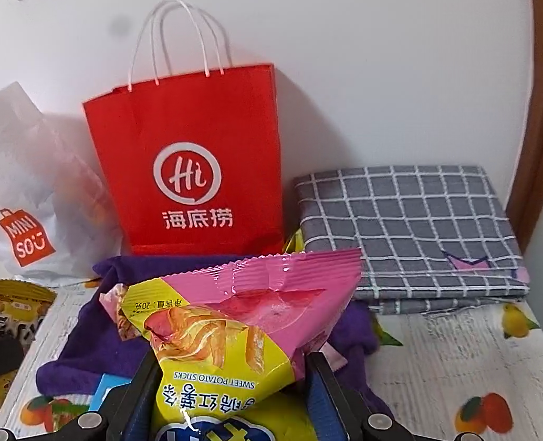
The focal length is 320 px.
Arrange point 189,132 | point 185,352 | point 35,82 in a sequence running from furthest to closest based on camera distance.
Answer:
point 35,82
point 189,132
point 185,352

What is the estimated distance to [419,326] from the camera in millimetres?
354

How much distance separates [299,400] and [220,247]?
0.351 m

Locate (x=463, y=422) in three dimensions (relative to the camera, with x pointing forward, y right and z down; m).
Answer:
(0.238, 0.206, 0.190)

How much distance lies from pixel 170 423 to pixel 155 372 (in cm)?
1.8

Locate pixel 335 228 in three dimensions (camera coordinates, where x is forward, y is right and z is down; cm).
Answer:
(42.4, 8.5, 0.9)

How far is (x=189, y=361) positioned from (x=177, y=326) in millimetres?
18

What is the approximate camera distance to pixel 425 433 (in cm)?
23.6

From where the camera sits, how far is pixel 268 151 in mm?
369

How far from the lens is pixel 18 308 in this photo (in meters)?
0.125

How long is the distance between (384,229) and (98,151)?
15.20 inches

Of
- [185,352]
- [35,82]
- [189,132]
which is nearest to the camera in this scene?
[185,352]

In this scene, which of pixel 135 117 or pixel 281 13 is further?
pixel 281 13

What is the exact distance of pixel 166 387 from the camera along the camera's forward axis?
0.270 feet

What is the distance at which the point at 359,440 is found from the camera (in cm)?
6.2

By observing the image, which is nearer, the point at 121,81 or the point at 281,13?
the point at 281,13

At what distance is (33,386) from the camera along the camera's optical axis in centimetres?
27.6

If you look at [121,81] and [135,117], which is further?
[121,81]

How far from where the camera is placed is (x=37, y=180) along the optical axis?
336mm

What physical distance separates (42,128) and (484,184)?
0.673m

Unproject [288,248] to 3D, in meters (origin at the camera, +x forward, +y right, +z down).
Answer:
(0.445, 0.024, 0.038)

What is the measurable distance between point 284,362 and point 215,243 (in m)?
0.353

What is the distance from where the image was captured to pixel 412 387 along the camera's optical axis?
283 mm
